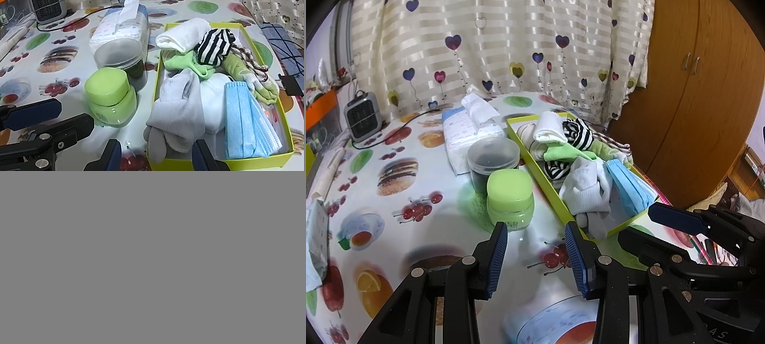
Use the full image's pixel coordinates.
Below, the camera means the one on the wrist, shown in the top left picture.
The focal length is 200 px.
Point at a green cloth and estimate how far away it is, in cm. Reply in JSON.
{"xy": [184, 63], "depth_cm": 22.2}
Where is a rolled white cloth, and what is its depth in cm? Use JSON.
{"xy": [182, 34], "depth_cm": 24.2}
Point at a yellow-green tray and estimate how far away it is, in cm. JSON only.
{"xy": [253, 163], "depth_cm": 17.0}
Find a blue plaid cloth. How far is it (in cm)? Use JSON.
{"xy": [289, 52], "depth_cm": 59.0}
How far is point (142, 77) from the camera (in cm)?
28.9
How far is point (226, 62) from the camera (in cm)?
23.9
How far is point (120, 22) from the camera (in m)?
0.291
